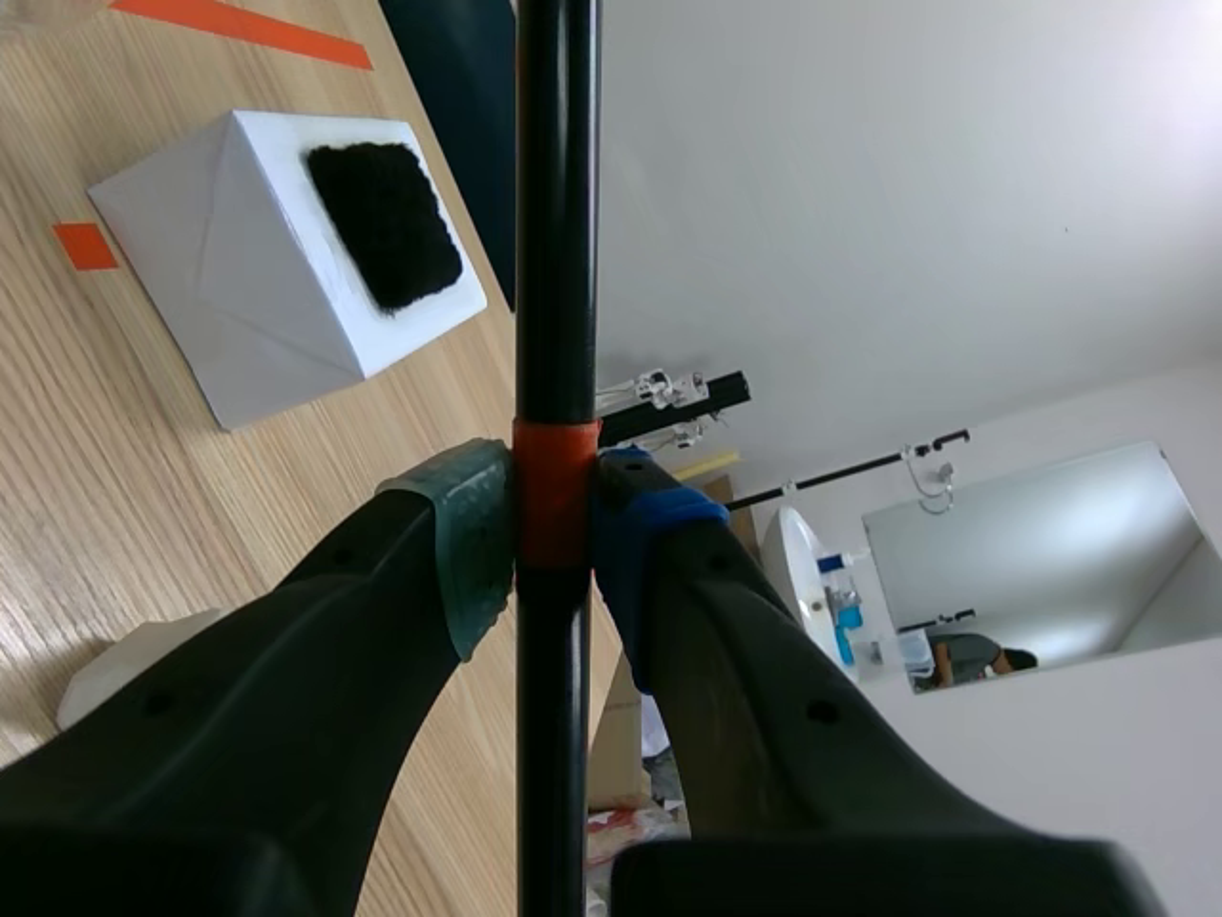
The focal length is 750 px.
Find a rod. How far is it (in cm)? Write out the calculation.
Pixel: (554, 230)
Edges: (512, 458), (592, 458)
Span in the image = 592 - 512 = 80 px
Real span ~ 1.2 cm
Depth = focal length * real span / span in the image = 750 * 1.2 / 80 = 11.2 cm
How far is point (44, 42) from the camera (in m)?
0.300
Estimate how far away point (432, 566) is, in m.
0.096
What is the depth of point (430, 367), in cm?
52.1
